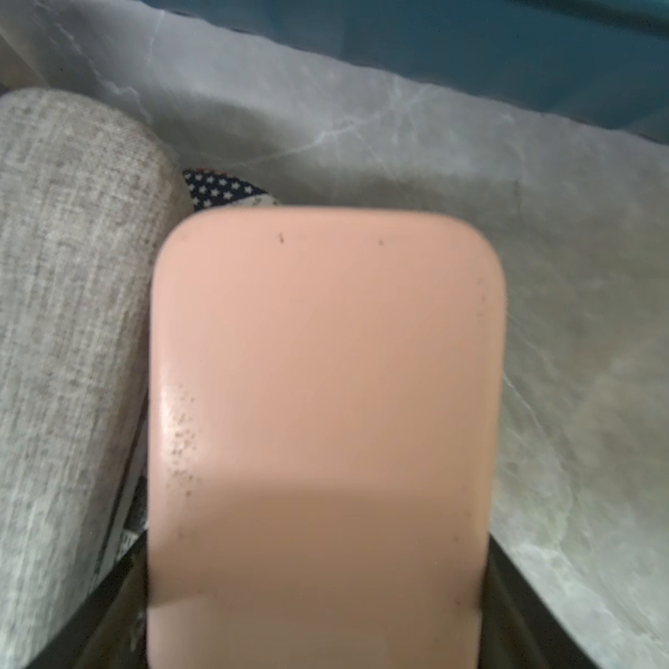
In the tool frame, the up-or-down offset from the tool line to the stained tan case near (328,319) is 2 inches up.
